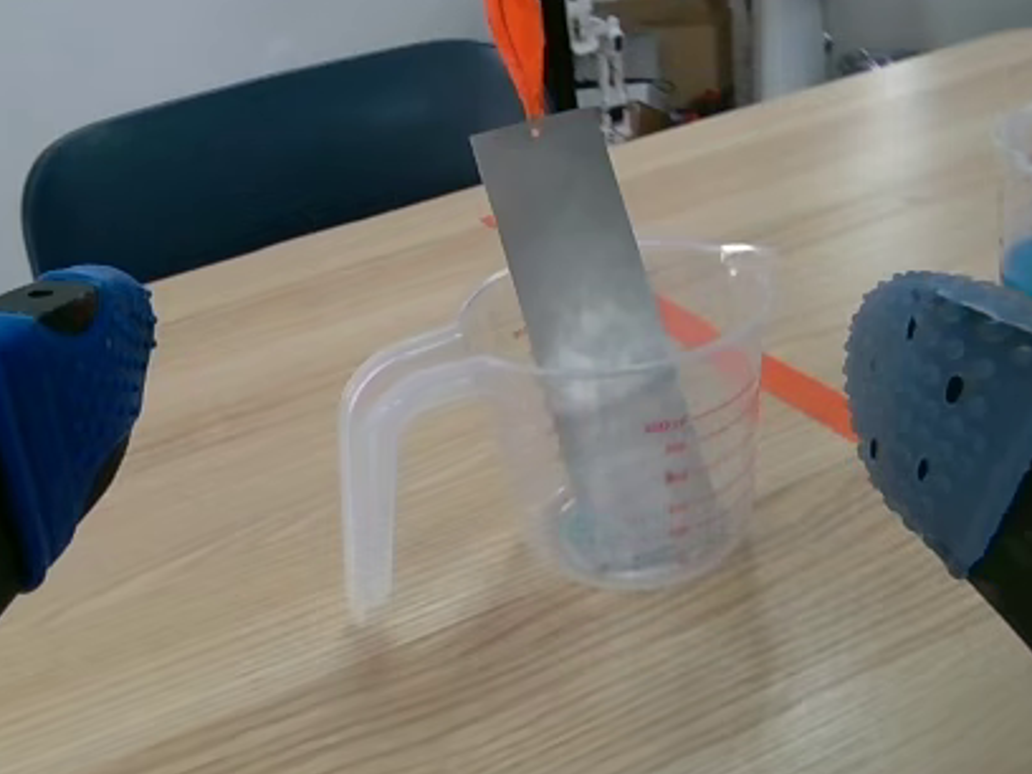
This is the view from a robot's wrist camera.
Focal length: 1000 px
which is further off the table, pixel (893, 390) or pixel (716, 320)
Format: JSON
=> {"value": "pixel (893, 390)"}
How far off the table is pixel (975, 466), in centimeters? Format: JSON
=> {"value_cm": 15.3}
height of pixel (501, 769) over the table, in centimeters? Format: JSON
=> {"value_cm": 0.0}
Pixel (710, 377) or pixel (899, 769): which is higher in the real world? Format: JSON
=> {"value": "pixel (710, 377)"}
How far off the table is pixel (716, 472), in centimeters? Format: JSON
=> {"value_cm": 4.5}
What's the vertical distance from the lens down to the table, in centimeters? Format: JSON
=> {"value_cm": 21.5}
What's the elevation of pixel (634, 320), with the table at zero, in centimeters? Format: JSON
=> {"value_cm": 6.6}
